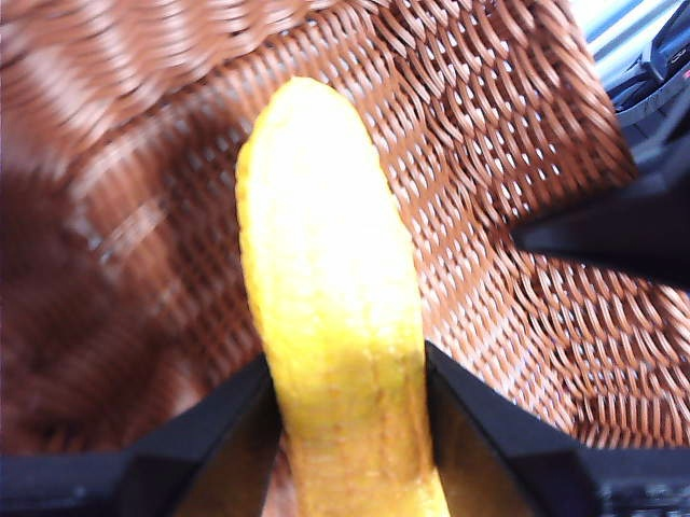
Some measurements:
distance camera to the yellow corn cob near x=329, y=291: 11 centimeters
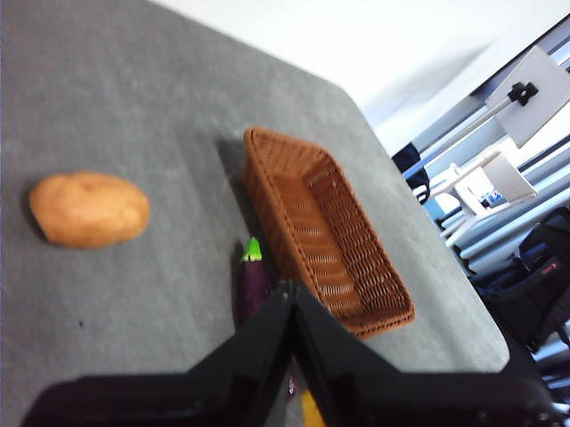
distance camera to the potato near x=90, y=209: 30 centimeters
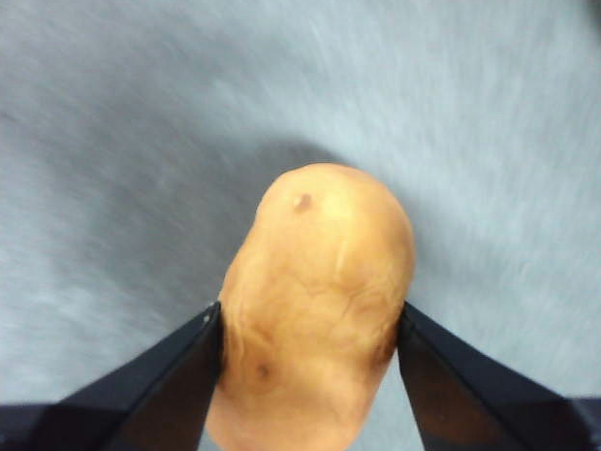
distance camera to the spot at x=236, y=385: 12 centimeters
